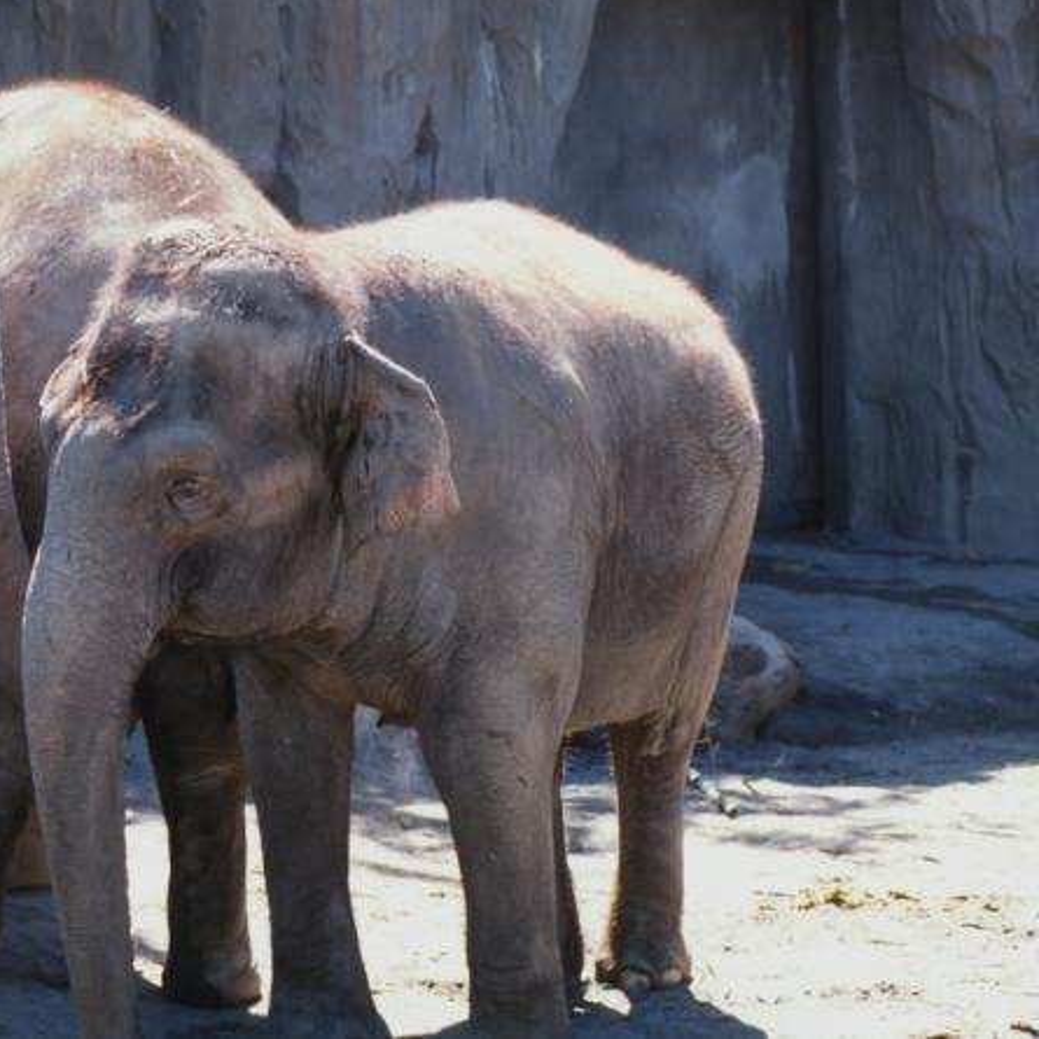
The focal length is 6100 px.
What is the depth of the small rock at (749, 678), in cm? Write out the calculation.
Edge pixels: (754, 621), (724, 742)
Real span ≈ 35.3 cm
Apparent span = √((754 - 724)² + (742 - 621)²) = 125 px
Depth = focal length · real span / apparent span = 6100 · 35.3 / 125 = 1722.6 cm
